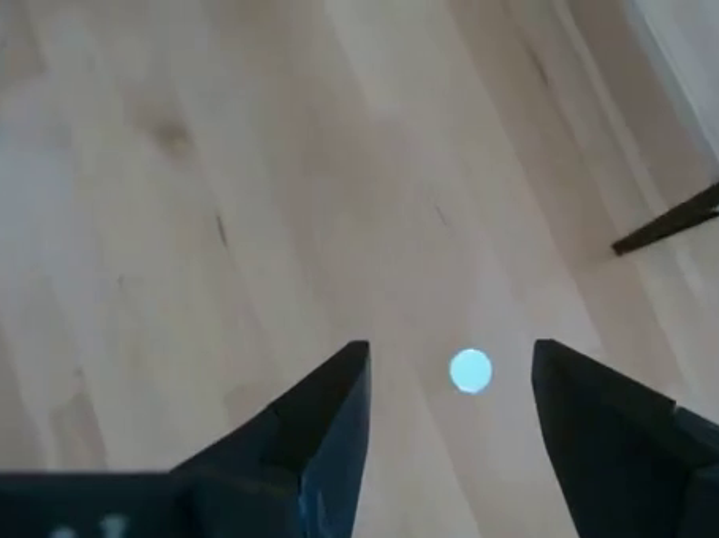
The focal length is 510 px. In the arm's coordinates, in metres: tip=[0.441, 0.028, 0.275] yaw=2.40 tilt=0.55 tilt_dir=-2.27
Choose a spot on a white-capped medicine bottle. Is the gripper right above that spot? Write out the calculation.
White-capped medicine bottle: at (469, 372)
Where the gripper would land: (422, 375)
Gap right in the picture ≈ 0.028 m
Gap up in the picture ≈ 0.002 m
Picture right, in the arm's axes = (cos(yaw), sin(yaw)) = (cos(2.40), sin(2.40)) = (-0.737, 0.675)
Picture up, in the arm's axes = (-sin(yaw), cos(yaw)) = (-0.675, -0.737)
Move = gap right × picture right + gap up × picture up = 0.028 × (-0.737, 0.675) + 0.002 × (-0.675, -0.737) = (-0.022, 0.017) m
New position = tip + move = (0.441, 0.028) + (-0.022, 0.017) = (0.419, 0.045) m
Length of the move = √((-0.022)² + 0.017²) = 0.028 m
Lined up (within 0.02 m)? 0.028 ≥ 0.02, so no
